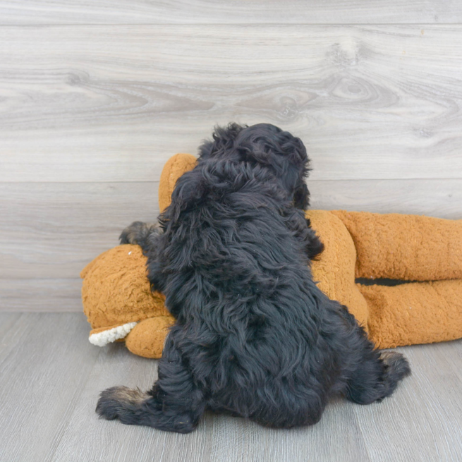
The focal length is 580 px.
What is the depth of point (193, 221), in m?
0.541
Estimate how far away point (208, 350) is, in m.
0.526
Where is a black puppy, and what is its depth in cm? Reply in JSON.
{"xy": [248, 298], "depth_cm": 52.2}
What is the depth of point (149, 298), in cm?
63.6
